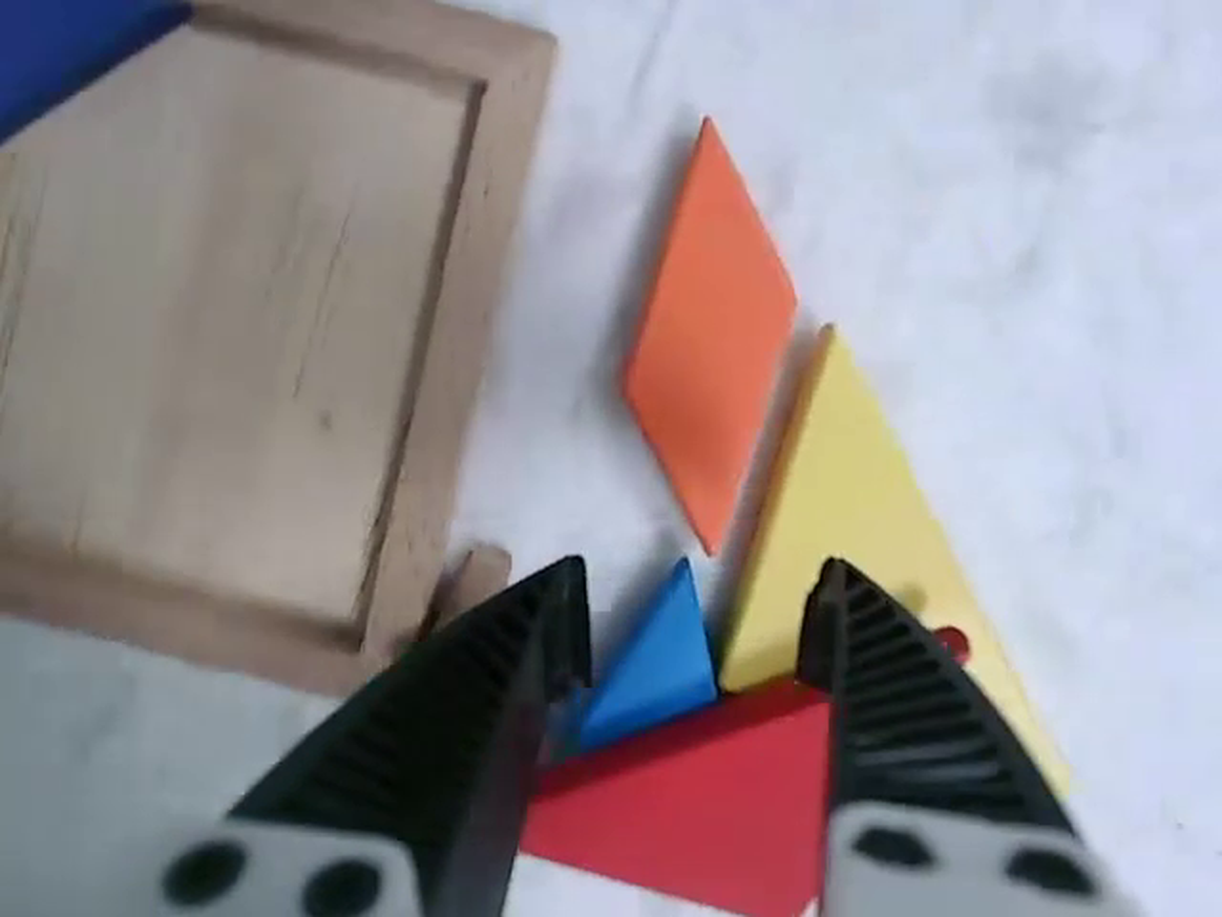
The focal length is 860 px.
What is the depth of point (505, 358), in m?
0.166
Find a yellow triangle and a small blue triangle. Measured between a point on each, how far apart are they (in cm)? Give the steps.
Yellow triangle: at (850, 505), depth: about 15.9 cm
Small blue triangle: at (648, 665), depth: about 16.3 cm
Gap in the image plane: about 4.8 cm
Depth gap = 16.3 - 15.9 = 0.4 cm
Total distance = sqrt(gap in the image plane^2 + depth gap^2) = sqrt(4.8^2 + 0.4^2) = 4.8 cm
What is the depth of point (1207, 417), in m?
0.168
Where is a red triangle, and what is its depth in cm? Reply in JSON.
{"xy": [669, 812], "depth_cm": 16.0}
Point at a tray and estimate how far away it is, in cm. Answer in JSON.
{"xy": [482, 287], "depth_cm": 16.3}
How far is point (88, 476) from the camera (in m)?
0.167
